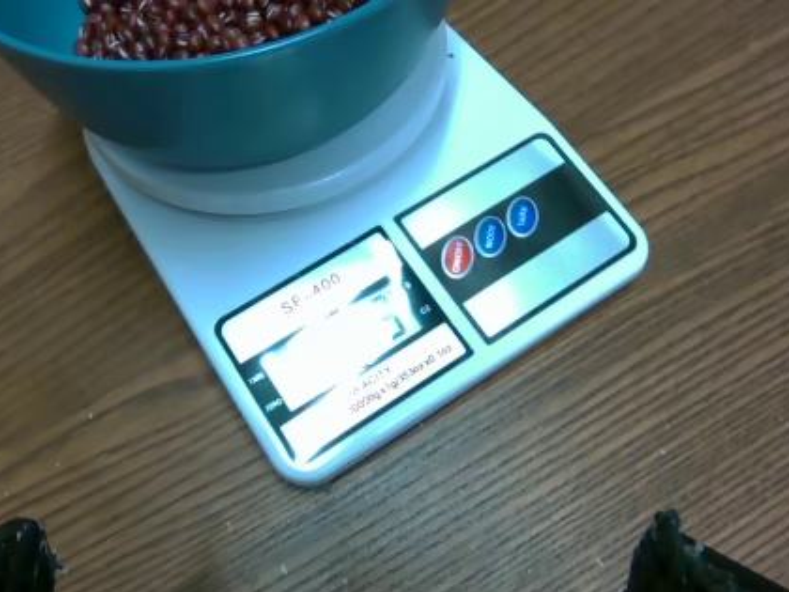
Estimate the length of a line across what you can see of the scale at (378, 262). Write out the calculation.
True size ~ 15.1 cm
Edges: (186, 319), (535, 108)
Size in pixels = sqrt((535 - 186)**2 + (319 - 108)**2) = 408 px
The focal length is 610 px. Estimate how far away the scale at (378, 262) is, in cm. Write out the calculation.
Distance from the camera = focal length * true size / size in pixels = 610 * 15.1 / 408 = 22.6 cm
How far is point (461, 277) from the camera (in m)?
0.21
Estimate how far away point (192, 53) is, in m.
0.21
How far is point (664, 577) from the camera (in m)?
0.09
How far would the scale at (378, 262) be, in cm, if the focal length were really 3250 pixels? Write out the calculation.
Distance from the camera = focal length * true size / size in pixels = 3250 * 15.1 / 408 = 120.3 cm
